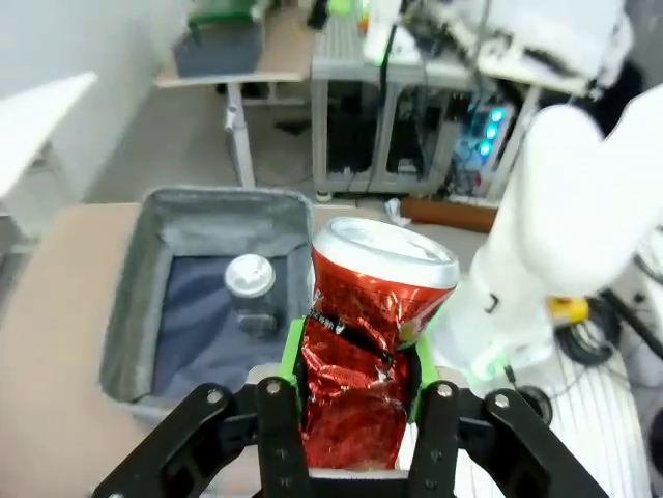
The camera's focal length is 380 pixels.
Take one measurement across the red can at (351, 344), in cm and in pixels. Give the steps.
Actual span ≈ 4.2 cm
Edge pixels: (300, 335), (417, 357)
Apparent span = √((417 − 300)² + (357 − 335)²) = 119 px
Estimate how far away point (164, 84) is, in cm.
117.1
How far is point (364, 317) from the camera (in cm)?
12.1
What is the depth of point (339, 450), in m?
0.119
